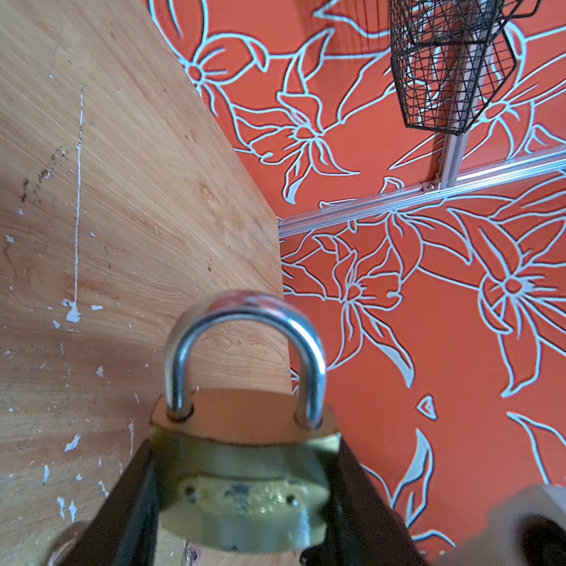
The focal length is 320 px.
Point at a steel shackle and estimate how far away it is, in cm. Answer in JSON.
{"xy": [233, 305], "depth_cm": 7.0}
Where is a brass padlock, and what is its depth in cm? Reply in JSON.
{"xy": [245, 449], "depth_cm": 7.3}
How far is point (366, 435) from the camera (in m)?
0.657
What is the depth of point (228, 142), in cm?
57.6
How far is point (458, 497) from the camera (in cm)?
56.8
